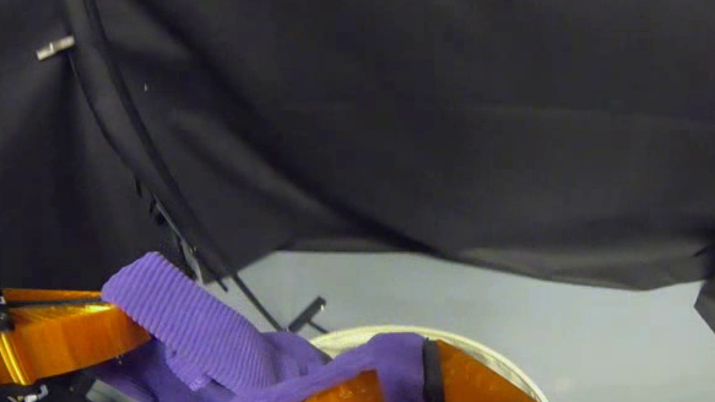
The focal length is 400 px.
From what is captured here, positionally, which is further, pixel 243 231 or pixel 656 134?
pixel 243 231

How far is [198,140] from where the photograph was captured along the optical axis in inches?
37.53

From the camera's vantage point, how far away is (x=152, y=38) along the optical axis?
0.764 m

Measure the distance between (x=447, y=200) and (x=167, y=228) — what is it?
893 mm

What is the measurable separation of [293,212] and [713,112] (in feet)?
3.584

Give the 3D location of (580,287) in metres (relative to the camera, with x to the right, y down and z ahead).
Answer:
(0.618, 0.294, 0.962)

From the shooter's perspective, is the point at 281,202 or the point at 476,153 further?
the point at 281,202

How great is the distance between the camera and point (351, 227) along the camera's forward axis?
45.15 inches

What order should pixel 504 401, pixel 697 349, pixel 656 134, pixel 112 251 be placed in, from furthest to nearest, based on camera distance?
pixel 112 251 → pixel 697 349 → pixel 656 134 → pixel 504 401

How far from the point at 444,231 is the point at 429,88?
18.32 inches

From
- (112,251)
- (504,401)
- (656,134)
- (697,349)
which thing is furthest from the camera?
(112,251)

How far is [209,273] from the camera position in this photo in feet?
3.945

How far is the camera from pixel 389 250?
119.5cm

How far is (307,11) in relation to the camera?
640mm

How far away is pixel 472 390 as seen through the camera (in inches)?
4.21

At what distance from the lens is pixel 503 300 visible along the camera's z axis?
100.2cm

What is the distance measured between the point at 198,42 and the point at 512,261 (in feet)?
3.299

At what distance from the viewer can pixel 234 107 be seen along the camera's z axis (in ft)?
2.876

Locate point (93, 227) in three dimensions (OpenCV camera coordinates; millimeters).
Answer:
(-914, 123, 1132)

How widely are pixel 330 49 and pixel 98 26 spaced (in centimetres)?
61.4

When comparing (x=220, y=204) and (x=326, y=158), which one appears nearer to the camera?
(x=326, y=158)

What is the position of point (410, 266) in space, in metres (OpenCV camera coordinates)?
(0.153, 0.223, 1.149)

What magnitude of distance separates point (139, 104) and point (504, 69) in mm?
885
